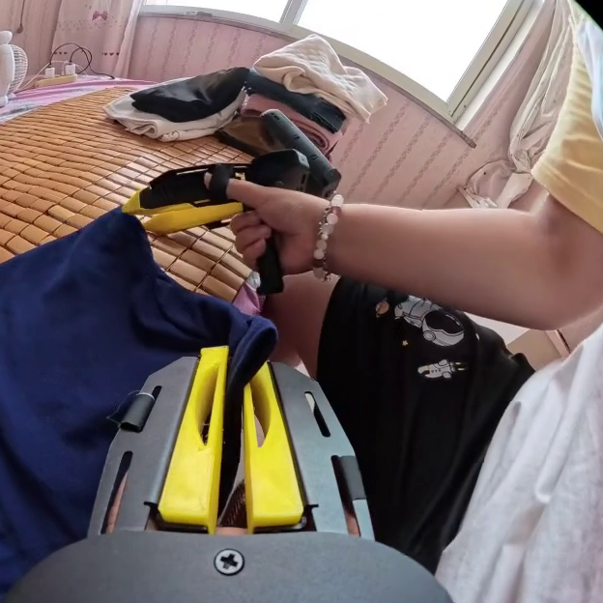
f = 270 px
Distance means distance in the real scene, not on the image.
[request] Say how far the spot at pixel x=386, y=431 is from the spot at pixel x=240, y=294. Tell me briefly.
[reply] Somewhere around 201 mm.
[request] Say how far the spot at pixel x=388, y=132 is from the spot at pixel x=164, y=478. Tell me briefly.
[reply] Somewhere around 1604 mm.
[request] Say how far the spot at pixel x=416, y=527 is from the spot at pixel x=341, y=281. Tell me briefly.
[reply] Somewhere around 236 mm.
